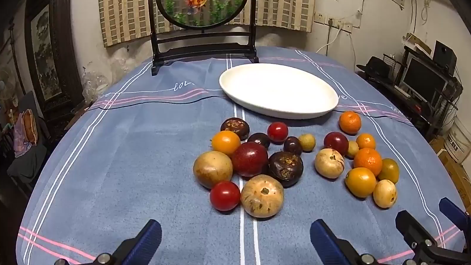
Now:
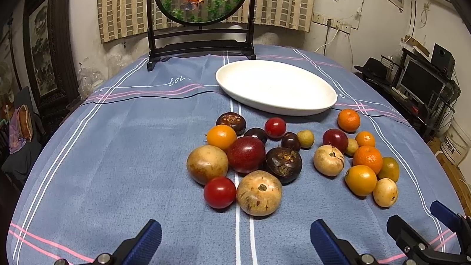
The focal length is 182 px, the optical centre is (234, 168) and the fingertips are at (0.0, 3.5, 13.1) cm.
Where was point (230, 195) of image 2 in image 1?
[234, 198]
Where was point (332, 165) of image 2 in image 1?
[332, 168]
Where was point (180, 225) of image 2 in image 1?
[188, 228]
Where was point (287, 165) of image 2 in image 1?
[288, 169]
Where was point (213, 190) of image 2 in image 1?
[219, 193]
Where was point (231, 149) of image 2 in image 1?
[236, 154]
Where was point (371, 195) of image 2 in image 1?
[371, 196]
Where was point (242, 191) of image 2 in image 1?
[246, 195]
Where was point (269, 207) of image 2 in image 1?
[271, 209]
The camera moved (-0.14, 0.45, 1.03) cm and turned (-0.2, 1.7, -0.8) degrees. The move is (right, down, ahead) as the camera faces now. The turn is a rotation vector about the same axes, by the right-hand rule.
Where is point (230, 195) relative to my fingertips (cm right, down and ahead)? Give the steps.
In image 1: (234, 198)
Lens distortion: small
Without the rotation = (234, 198) rotated by (0.2, -1.7, 0.8) degrees = (228, 197)
Disparity in x = 228 − 230 = -2 px, too small to triangulate
Depth ≈ 16.3 cm
Right of the camera = (x − centre x) × depth / focal length = (230 − 234) × 16.3 / 182 = -0.4 cm
Down from the camera = (y − centre y) × depth / focal length = (195 − 168) × 16.3 / 182 = 2.4 cm
Offset = (right, down, depth) − fingertips = (-0.4, 2.4, 16.3) − (0.0, 3.5, 13.1) = (-0.4, -1.1, 3.2) cm
Between the fingers? no
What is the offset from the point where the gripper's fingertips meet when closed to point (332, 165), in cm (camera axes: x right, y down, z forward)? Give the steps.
In image 1: (332, 168)
Lens distortion: too large to triangulate
Depth ≈ 19.4 cm
Right of the camera ≈ 11.5 cm
Down from the camera ≈ -0.4 cm
Offset = (right, down, depth) − fingertips = (11.5, -0.4, 19.4) − (0.0, 3.5, 13.1) = (11.5, -3.9, 6.3) cm
Between the fingers? no
